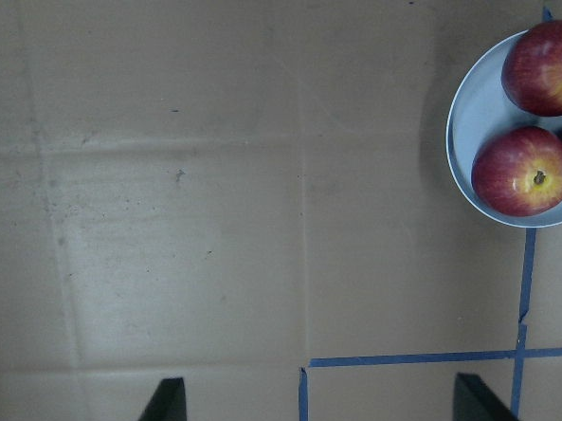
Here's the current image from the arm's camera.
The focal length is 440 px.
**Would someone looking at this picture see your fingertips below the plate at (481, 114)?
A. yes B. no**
A. yes

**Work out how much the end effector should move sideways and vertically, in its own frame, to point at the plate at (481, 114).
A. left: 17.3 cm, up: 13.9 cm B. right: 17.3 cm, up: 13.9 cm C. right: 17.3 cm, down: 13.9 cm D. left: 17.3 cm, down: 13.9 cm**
B. right: 17.3 cm, up: 13.9 cm

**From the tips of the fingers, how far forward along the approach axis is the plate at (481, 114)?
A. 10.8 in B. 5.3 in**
A. 10.8 in

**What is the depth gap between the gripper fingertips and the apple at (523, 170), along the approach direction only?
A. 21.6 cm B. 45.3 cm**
A. 21.6 cm

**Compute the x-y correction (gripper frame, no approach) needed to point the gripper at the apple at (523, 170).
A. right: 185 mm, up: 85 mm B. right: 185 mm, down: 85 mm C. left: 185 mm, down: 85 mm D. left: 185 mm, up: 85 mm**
A. right: 185 mm, up: 85 mm

